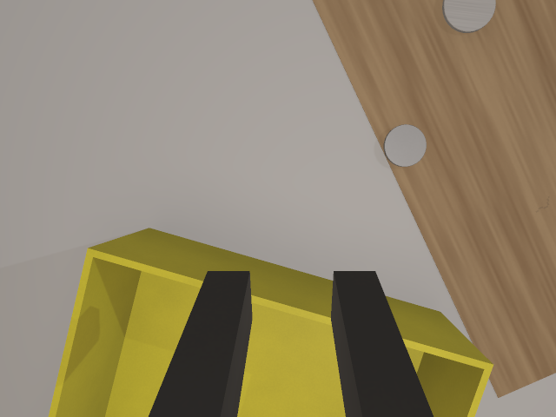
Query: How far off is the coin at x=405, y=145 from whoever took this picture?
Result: 15.5 cm.
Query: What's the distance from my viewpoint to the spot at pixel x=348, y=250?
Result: 16.4 cm.
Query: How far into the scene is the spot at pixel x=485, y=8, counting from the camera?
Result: 14.7 cm.
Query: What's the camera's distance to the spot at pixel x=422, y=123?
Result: 15.5 cm.
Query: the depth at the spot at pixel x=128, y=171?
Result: 16.9 cm.
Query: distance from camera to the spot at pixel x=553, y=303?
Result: 15.8 cm.
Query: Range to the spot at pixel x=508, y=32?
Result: 14.9 cm.
